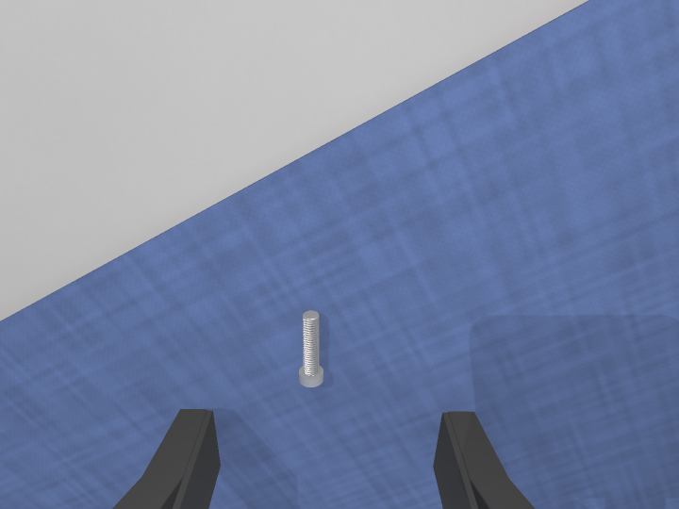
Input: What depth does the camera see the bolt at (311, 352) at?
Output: about 10.2 cm
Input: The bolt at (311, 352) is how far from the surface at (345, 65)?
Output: about 6.4 cm
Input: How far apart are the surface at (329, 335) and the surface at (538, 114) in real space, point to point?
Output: about 6.7 cm
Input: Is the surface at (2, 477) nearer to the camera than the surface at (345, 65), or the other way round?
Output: the surface at (345, 65)
